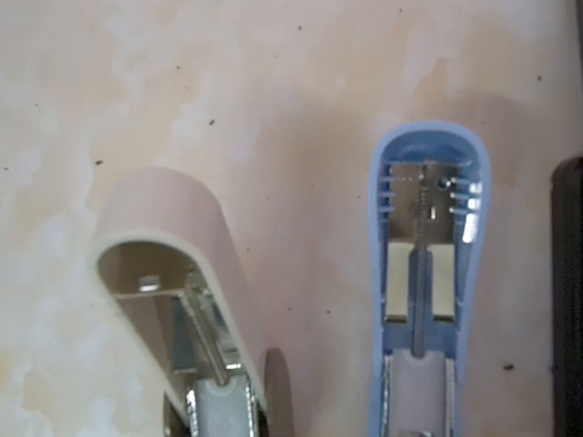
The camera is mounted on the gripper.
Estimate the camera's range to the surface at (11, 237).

16.7 centimetres

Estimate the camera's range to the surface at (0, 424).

16.0 centimetres

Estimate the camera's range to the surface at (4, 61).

17.5 centimetres

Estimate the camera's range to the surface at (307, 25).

16.1 centimetres

